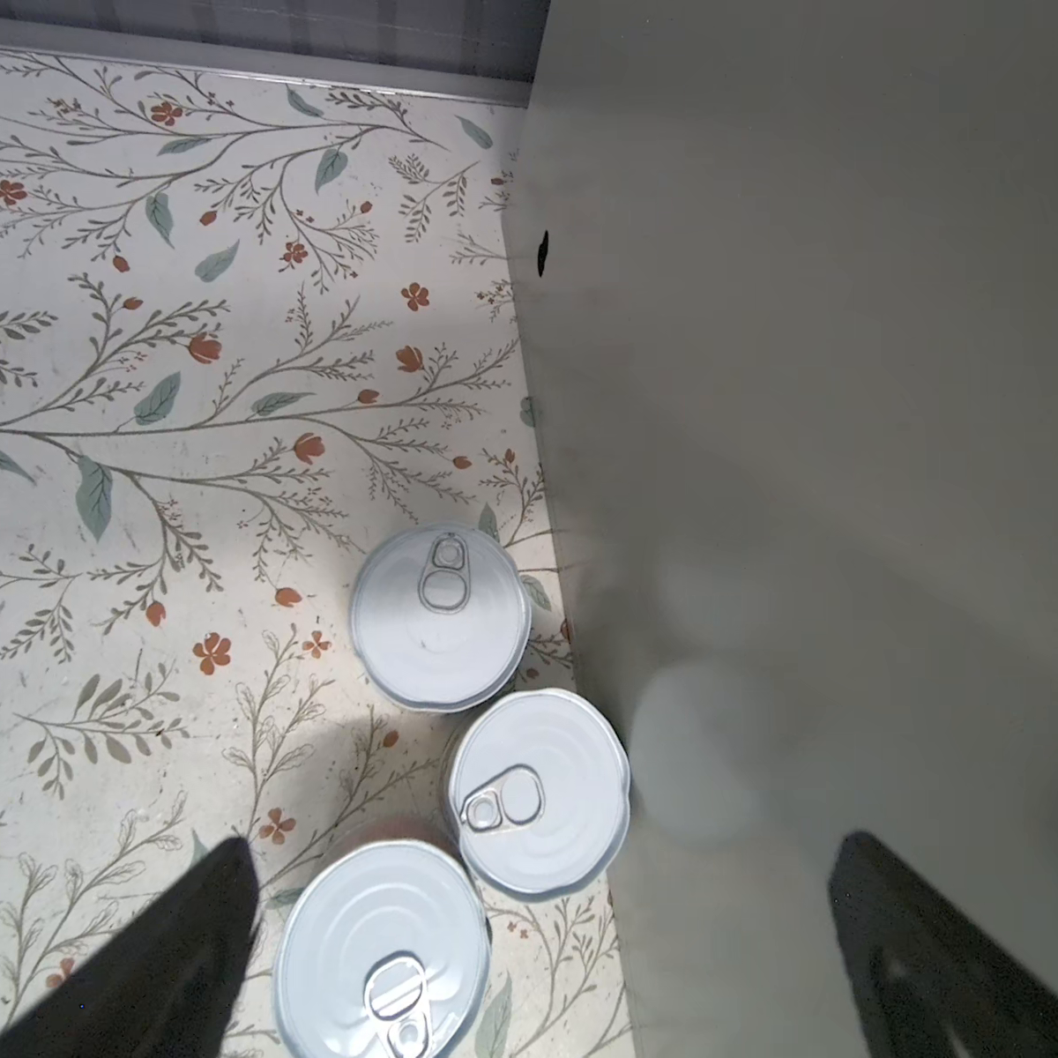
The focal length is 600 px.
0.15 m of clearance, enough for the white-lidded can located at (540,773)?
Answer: Yes.
